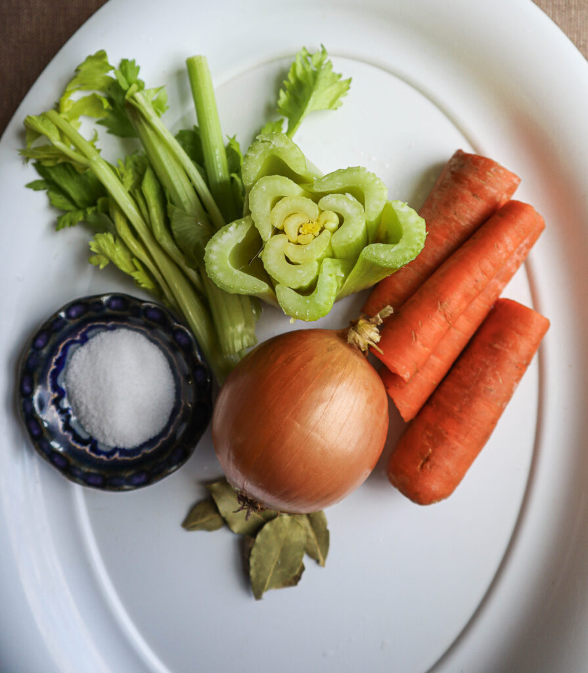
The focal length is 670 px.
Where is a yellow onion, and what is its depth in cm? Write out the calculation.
Pixel: (300, 420)
Edges: (253, 501), (366, 321)
Size in the image = √((366 − 253)² + (501 − 321)²) = 213 px
Physical size ≈ 8.7 cm
Distance from the camera = focal length × physical size / size in the image = 670 × 8.7 / 213 = 27.4 cm
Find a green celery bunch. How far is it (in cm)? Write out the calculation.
Pixel: (145, 196)
Edges: (73, 78), (242, 353)
Size in the image = √((242 − 73)² + (353 − 78)²) = 323 px
Physical size ≈ 14.7 cm
Distance from the camera = focal length × physical size / size in the image = 670 × 14.7 / 323 = 30.5 cm
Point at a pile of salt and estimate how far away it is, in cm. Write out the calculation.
Pixel: (119, 388)
Edges: (101, 332), (140, 443)
Size in the image = √((140 − 101)² + (443 − 332)²) = 118 px
Physical size ≈ 5.3 cm
Distance from the camera = focal length × physical size / size in the image = 670 × 5.3 / 118 = 30.1 cm
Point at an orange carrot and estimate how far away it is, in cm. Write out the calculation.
Pixel: (466, 403)
Edges: (407, 497), (530, 309)
Size in the image = √((530 − 407)² + (497 − 309)²) = 225 px
Physical size ≈ 10.4 cm
Distance from the camera = focal length × physical size / size in the image = 670 × 10.4 / 225 = 31.0 cm
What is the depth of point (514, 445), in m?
0.327
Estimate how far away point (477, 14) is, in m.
0.324
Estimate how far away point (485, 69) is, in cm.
33.1
